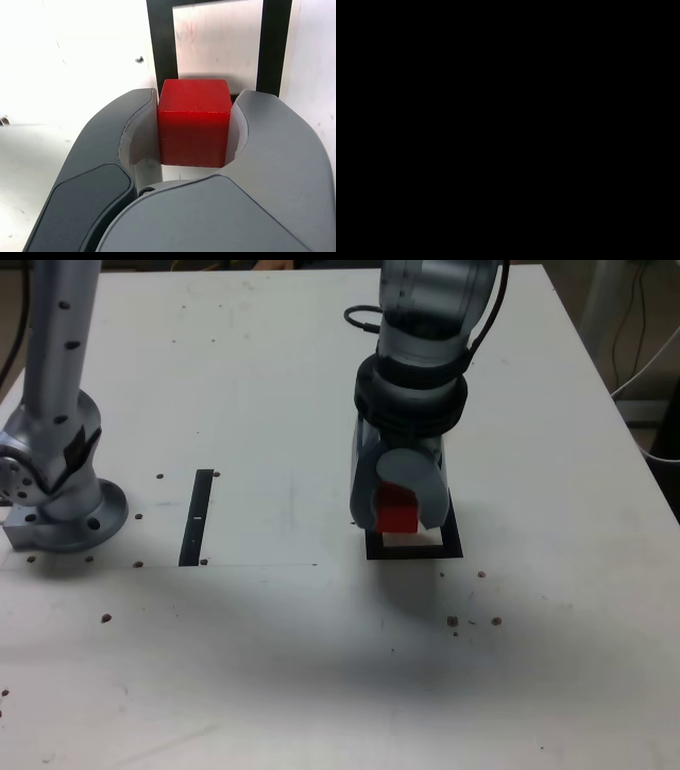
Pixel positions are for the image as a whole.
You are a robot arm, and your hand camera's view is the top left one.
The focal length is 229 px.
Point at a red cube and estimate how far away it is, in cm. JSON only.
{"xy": [194, 121], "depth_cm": 11.7}
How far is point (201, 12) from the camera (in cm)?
16.1
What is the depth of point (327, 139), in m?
0.194
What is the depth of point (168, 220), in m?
0.054
